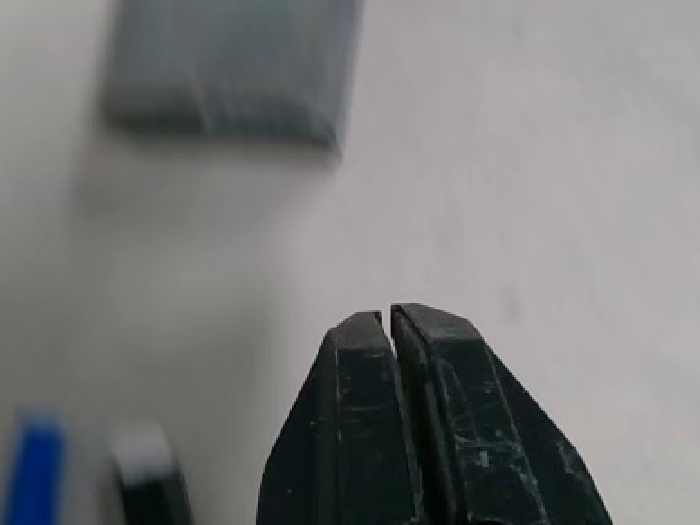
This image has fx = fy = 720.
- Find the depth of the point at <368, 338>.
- 84 mm.
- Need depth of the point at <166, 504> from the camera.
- 154 mm.
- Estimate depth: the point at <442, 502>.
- 65 mm.
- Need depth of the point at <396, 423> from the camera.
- 70 mm.
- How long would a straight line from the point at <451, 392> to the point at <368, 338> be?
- 14 mm.
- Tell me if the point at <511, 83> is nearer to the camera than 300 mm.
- Yes.
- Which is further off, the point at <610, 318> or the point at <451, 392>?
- The point at <610, 318>.
